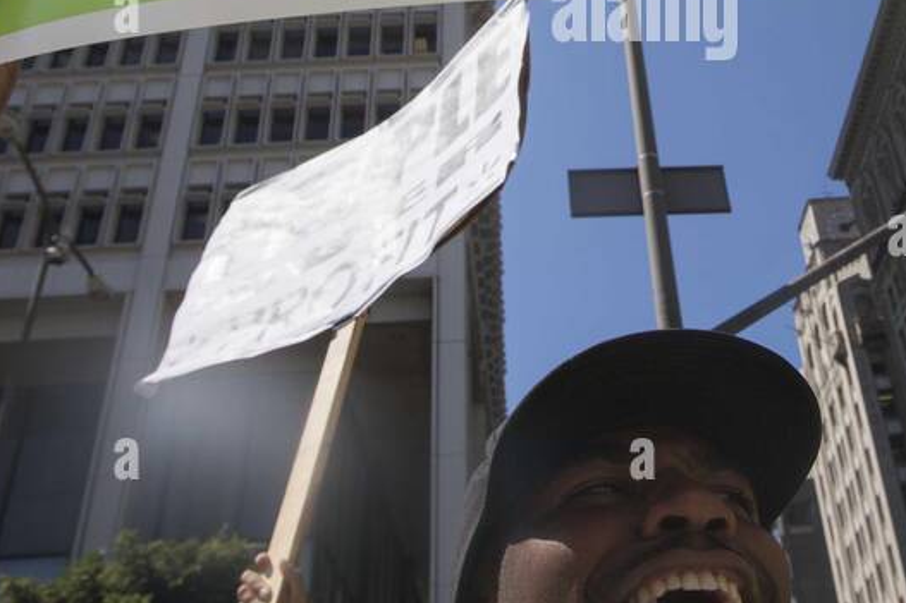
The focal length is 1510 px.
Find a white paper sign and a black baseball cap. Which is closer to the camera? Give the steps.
White paper sign: pixel (358, 212), depth ≈ 144.6 cm
Black baseball cap: pixel (647, 404), depth ≈ 85.5 cm
Compare the depths: 85.5 < 144.6
Closer: black baseball cap
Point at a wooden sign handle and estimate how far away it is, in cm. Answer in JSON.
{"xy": [298, 511], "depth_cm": 120.4}
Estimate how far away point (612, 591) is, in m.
0.782
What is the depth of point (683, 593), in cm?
79.0
